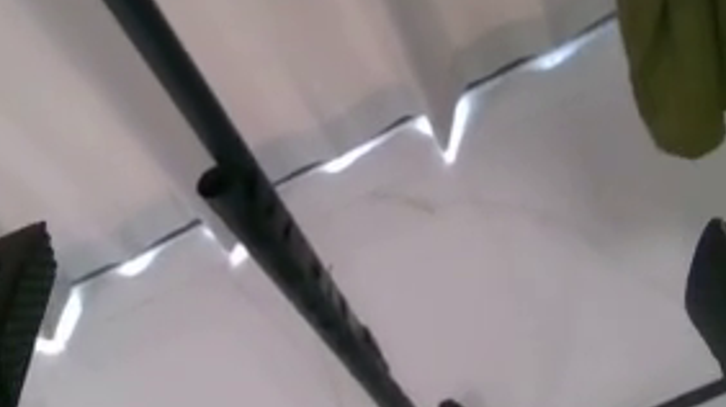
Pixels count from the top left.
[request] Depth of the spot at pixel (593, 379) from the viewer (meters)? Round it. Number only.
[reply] 1.1
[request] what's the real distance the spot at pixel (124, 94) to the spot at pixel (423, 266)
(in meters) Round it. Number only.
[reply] 0.5
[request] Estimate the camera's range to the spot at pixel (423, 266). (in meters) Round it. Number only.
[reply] 1.3
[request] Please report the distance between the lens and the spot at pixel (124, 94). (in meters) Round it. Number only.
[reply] 1.2
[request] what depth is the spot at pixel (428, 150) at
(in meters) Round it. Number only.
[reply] 1.5
